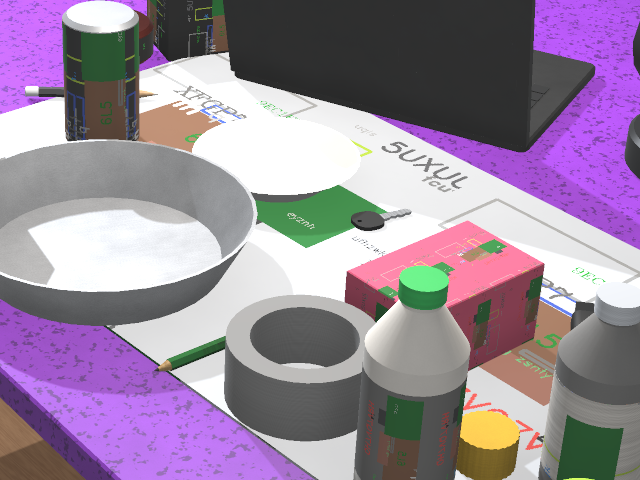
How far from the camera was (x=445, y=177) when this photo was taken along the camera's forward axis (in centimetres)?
142.3

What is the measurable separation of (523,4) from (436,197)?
180 mm

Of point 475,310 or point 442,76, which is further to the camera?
point 442,76

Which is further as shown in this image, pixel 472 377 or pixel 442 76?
pixel 442 76

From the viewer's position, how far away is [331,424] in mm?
1081

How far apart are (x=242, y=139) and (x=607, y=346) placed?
1.762 feet

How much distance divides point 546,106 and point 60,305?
0.572 metres

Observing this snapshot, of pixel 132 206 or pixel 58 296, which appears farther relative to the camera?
pixel 132 206

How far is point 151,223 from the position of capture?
1.317 m

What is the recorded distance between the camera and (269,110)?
152.1 cm

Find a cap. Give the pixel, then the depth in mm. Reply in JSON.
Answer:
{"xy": [487, 446], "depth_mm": 1046}

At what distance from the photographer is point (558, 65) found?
5.311ft

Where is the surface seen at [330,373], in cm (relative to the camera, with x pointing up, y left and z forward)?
(-8.9, -0.7, 107.1)

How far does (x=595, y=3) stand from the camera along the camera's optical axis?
180.9cm

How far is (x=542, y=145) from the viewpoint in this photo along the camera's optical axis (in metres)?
1.493

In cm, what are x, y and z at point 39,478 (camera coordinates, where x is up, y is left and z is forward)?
(-36.3, 42.7, 244.9)

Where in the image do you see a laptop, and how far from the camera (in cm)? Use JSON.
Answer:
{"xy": [411, 62], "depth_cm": 146.1}

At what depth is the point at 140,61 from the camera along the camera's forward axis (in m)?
1.593

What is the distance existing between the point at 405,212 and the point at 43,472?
1267mm
